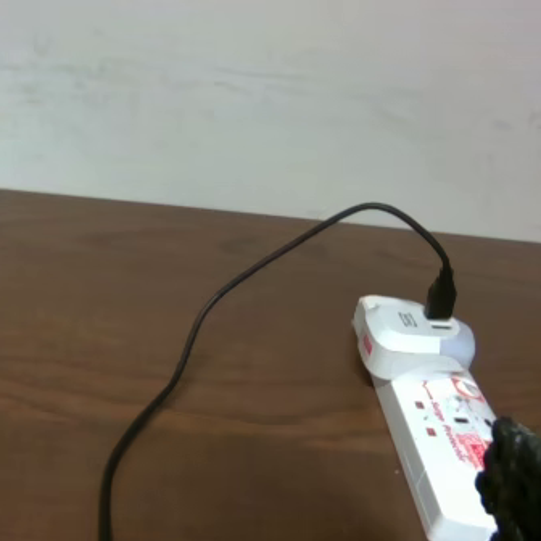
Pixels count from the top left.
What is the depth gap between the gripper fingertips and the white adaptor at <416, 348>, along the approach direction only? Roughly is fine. 0.21 meters
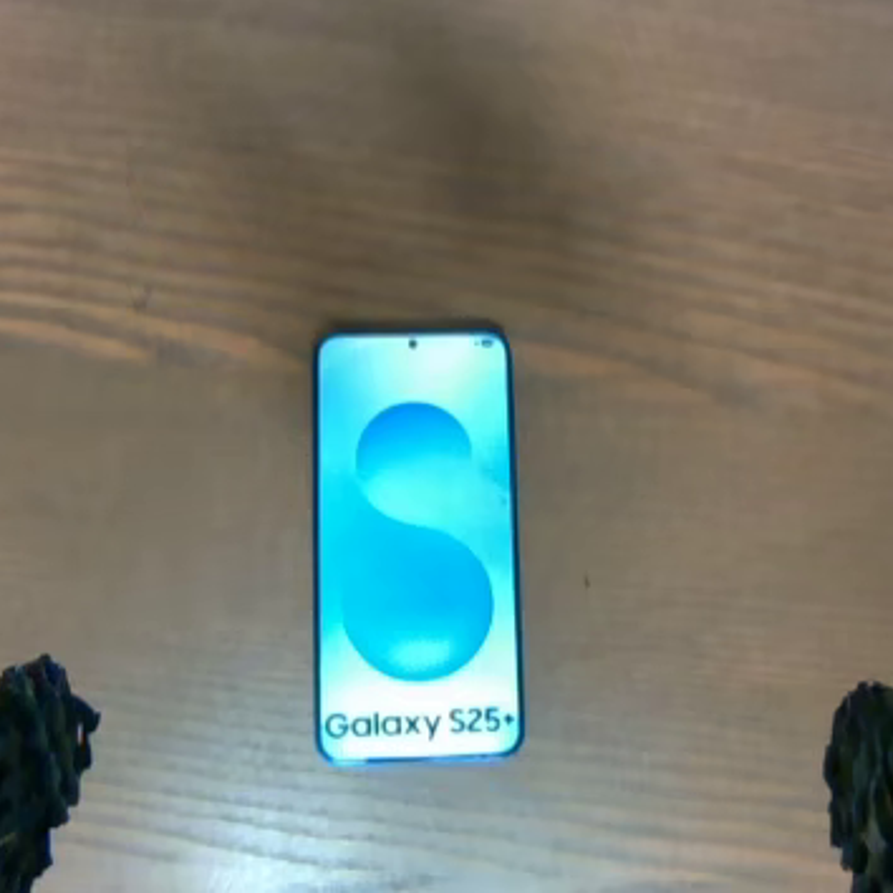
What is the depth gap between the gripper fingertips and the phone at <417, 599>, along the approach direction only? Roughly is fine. 0.17 meters
